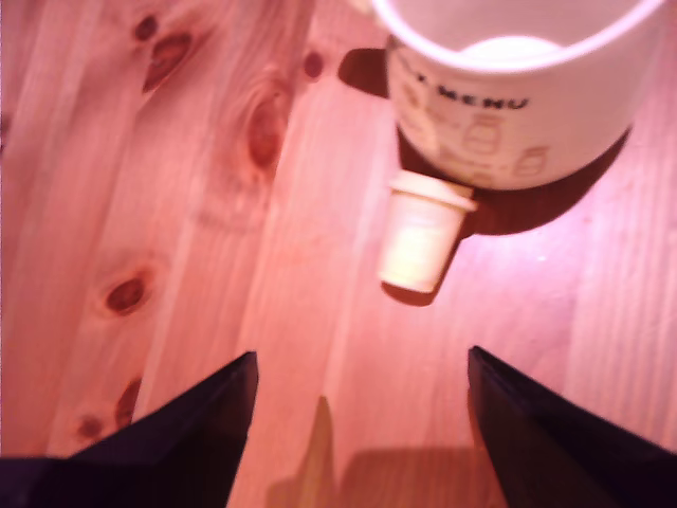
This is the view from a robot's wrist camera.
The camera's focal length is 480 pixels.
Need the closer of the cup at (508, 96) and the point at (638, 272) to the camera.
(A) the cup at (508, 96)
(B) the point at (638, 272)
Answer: A
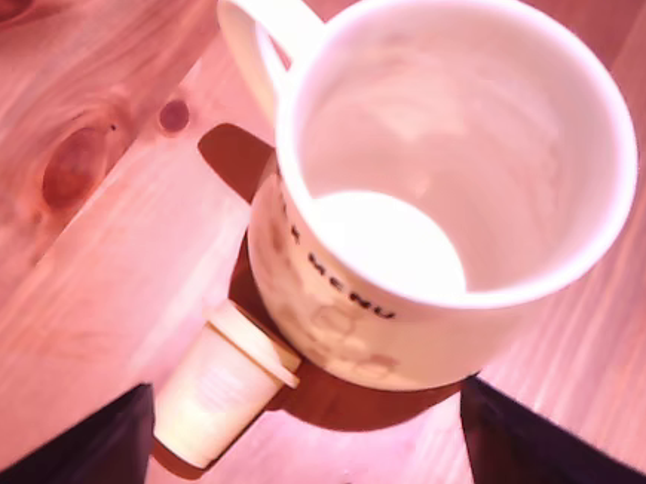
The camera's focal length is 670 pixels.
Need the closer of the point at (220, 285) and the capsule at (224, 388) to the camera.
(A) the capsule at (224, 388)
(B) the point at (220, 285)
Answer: A
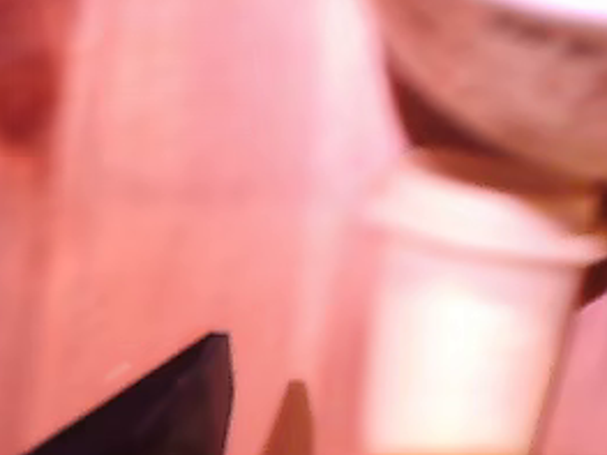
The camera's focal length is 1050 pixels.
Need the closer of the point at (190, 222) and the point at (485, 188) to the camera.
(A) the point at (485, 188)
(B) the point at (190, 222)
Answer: A
